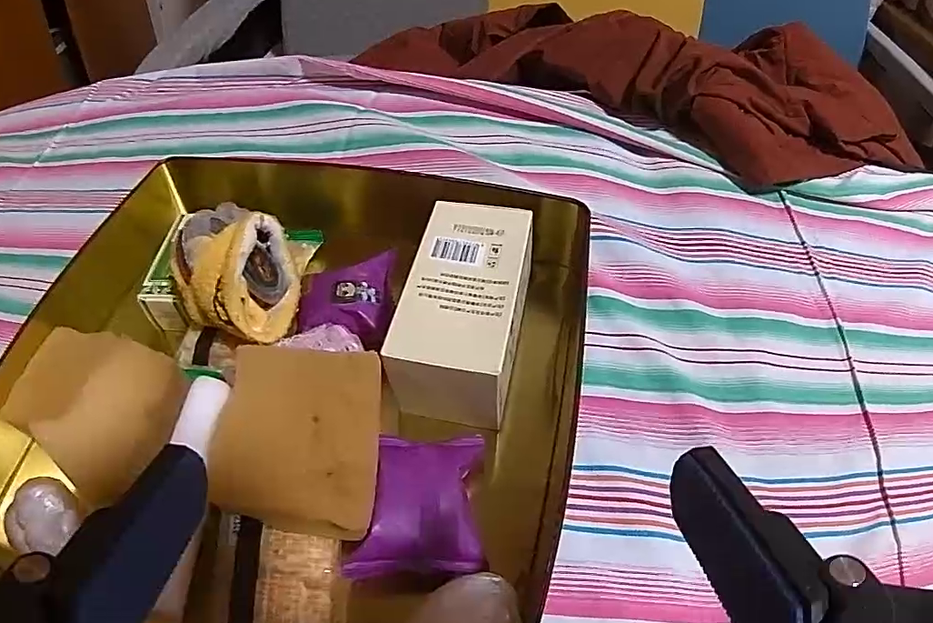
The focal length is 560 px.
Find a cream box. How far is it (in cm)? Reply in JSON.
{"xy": [464, 322], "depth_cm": 23.0}
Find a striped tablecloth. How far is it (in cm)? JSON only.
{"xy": [850, 340], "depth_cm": 27.9}
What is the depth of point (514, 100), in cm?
42.4
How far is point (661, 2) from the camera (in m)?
0.806
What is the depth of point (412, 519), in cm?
19.4
